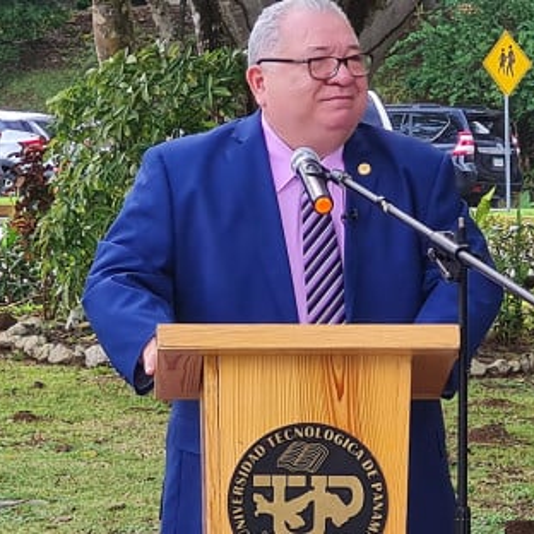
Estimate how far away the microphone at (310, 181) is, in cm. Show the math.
Opposite edges: (297, 148), (331, 210)
Actual span across the line of sight ≈ 13.4 cm
Span in pixels = sqrt((331 - 297)^2 + (210 - 148)^2) = 71 px
Focal length ≈ 1850 px
Depth = focal length * actual span / span in pixels = 1850 * 13.4 / 71 = 349.2 cm
